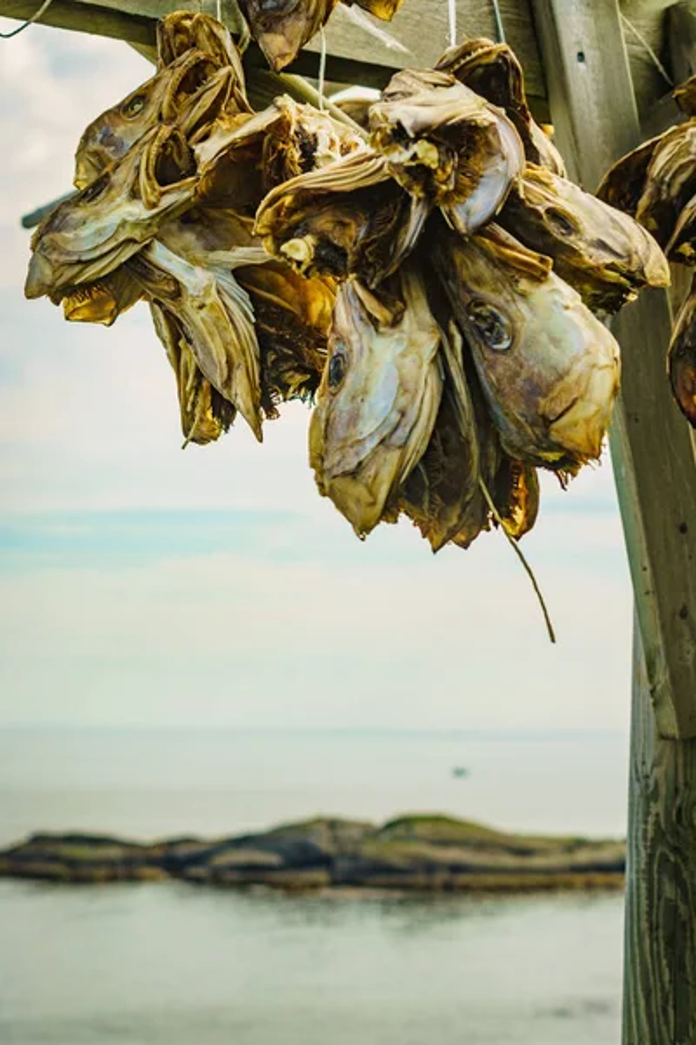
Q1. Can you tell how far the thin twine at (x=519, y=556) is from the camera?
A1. 169.4 centimetres

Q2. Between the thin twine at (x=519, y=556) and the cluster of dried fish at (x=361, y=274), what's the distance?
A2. 25.1 centimetres

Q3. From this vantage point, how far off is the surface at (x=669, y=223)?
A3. 198.3 centimetres

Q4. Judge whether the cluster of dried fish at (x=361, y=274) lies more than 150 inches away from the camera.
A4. no

